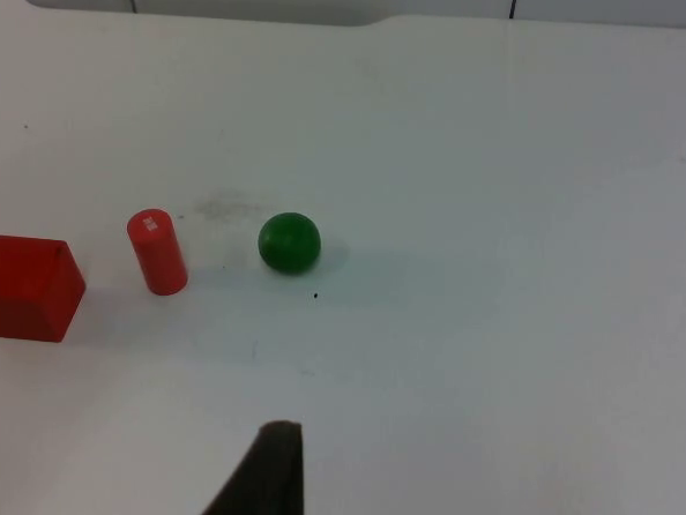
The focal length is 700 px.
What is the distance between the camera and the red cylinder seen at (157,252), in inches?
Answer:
18.3
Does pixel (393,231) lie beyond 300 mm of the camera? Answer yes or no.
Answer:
Yes
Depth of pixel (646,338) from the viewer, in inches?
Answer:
18.5
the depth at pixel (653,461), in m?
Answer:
0.413
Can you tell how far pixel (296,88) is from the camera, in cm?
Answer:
66.2
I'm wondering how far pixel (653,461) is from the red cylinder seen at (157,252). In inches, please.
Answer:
13.0
